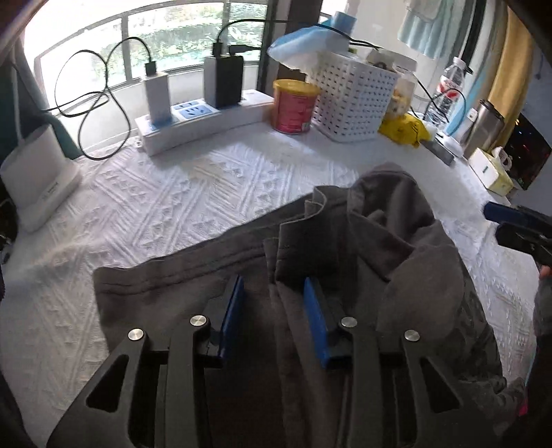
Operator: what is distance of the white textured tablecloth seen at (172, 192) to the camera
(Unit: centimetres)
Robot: Around 17.0 cm
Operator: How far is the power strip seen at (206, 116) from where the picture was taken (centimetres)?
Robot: Around 21.1 cm
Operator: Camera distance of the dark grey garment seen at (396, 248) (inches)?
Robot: Around 5.3 in
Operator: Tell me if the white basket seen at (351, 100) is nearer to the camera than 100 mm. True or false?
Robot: False
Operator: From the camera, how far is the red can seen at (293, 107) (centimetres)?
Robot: Around 22.1 cm
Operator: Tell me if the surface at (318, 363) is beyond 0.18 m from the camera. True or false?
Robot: False
